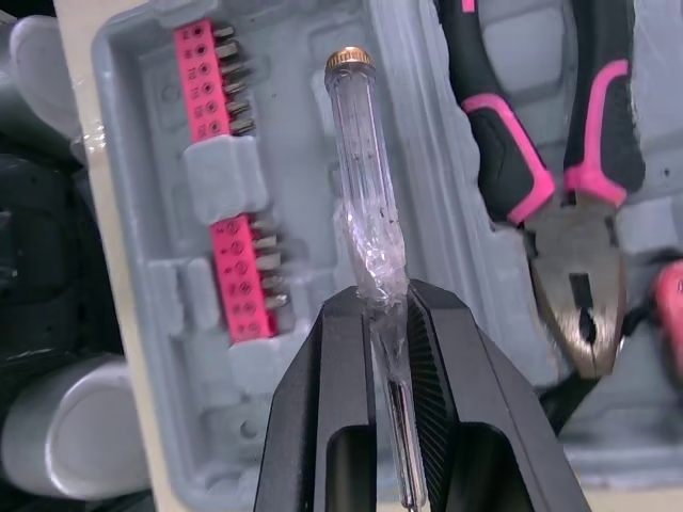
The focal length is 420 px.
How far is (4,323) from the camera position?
0.786ft

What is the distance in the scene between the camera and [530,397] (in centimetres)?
6.5

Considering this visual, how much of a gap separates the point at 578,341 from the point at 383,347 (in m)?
0.081

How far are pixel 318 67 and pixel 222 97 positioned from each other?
38mm

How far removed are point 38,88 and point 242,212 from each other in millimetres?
214

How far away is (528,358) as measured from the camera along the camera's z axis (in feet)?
0.459

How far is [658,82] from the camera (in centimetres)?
13.4

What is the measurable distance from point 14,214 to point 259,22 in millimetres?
194

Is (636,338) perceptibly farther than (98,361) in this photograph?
No

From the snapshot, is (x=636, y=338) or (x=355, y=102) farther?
(x=636, y=338)

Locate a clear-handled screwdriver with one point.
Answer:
[363,181]

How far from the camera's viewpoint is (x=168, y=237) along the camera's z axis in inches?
6.76

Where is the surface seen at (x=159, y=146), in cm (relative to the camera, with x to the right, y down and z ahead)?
(-7.8, -4.4, 17.4)

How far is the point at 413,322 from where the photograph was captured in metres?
0.086

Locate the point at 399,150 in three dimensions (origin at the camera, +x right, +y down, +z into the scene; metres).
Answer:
(0.018, -0.036, 0.148)

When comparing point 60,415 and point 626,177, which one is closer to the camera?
point 626,177

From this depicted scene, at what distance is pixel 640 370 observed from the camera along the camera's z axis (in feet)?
0.449

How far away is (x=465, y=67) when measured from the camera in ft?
0.474
